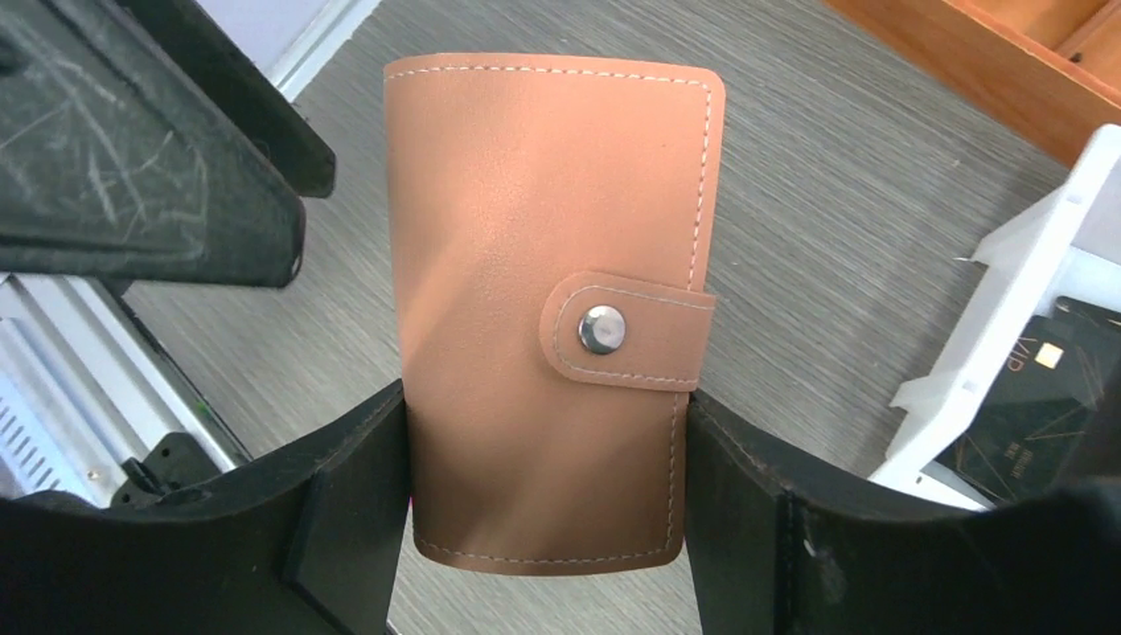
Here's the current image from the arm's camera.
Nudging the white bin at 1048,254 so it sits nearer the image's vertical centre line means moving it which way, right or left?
left
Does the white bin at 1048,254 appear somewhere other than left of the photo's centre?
yes
